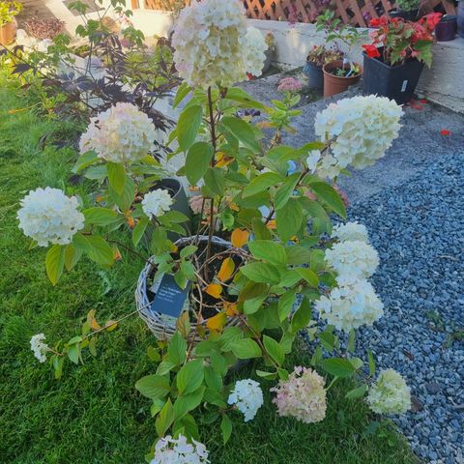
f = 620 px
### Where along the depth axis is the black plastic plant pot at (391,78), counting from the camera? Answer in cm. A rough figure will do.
271 cm

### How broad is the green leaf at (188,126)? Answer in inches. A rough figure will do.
2 in

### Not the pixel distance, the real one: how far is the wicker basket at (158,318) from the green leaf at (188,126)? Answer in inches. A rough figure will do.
23 in

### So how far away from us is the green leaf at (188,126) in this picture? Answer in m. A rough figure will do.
1.20 m

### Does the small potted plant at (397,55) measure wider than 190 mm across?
yep

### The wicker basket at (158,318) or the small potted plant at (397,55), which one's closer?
the wicker basket

